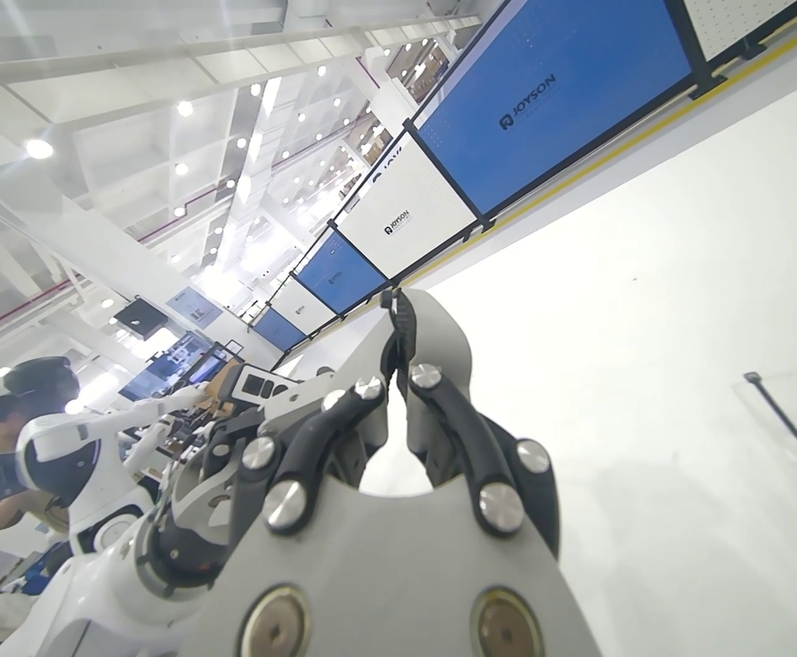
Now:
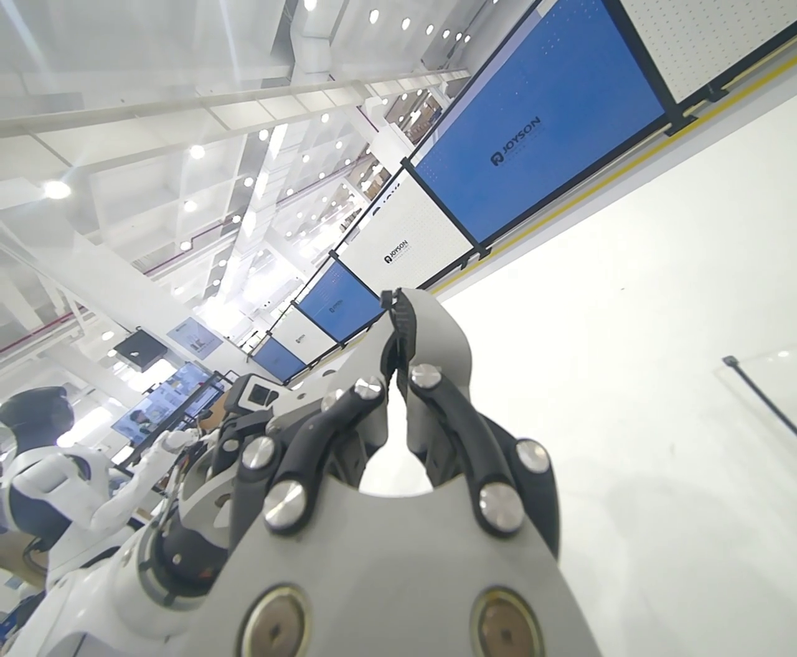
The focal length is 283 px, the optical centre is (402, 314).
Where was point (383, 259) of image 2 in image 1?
[384, 230]
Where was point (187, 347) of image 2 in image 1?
[187, 316]
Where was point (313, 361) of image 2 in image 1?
[313, 332]
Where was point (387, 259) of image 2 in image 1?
[387, 230]
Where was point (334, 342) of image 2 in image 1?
[333, 314]
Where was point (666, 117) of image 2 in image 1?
[693, 77]
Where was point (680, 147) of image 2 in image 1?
[705, 113]
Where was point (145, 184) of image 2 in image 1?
[132, 144]
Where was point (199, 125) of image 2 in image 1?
[185, 78]
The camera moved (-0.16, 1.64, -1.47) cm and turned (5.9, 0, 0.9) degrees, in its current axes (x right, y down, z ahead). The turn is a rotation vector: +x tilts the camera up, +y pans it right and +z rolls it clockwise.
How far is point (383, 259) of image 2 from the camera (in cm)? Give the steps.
Match in image 1: (384, 230)
Lens distortion: small
Without the rotation = (384, 230) rotated by (-5.9, 0, -0.9) degrees = (383, 261)
Shift in y = 261 - 259 = 2 px, too small to triangulate
Estimated depth ≈ 291.3 cm
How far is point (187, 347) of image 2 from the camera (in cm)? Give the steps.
Match in image 1: (187, 316)
Lens distortion: small
Without the rotation = (187, 316) rotated by (-5.9, 0, -0.9) degrees = (186, 349)
Shift in y = 349 - 347 = 2 px, too small to triangulate
Estimated depth ≈ 425.6 cm
